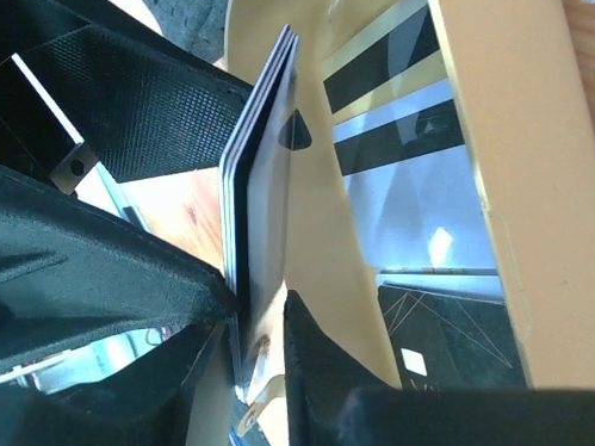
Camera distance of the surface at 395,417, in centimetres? It's about 3.3 cm away.
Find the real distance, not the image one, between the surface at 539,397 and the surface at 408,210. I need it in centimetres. The distance is about 13.6 cm.
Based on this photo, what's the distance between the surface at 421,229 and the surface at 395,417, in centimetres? My estimate is 13.7 cm.
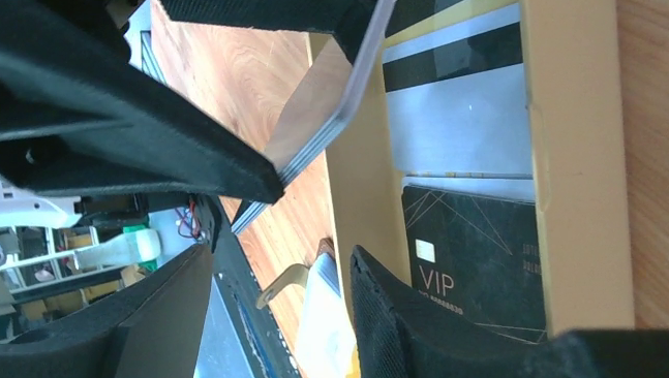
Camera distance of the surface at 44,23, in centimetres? It's about 8.1 cm away.
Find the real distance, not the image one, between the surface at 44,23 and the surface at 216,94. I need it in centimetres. The distance is about 37.0 cm.
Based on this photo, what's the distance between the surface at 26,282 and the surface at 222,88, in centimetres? My estimate is 456.7 cm.
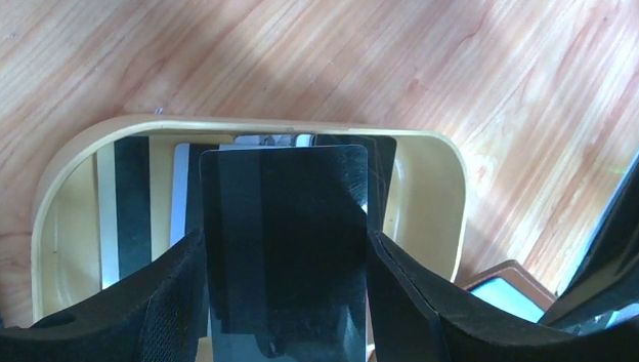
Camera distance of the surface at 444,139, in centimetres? It's about 20.9 cm away.
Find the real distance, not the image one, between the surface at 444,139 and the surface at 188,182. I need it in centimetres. The distance is about 11.7 cm.
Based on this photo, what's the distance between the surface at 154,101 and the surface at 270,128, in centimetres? My estimate is 4.8 cm.
